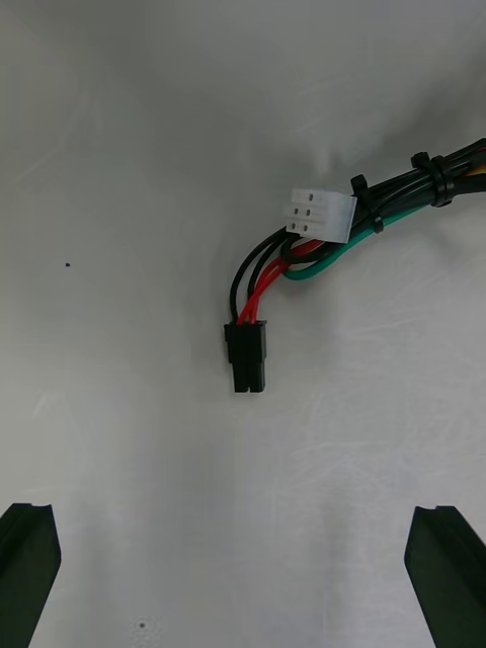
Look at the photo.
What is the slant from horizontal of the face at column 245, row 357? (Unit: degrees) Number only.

6

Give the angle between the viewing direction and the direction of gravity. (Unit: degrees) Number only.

11

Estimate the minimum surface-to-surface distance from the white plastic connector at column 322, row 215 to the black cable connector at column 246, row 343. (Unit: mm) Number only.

34

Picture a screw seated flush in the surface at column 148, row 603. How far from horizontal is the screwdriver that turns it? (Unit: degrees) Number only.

90

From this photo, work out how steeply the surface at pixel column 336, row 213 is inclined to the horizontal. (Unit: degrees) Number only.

39

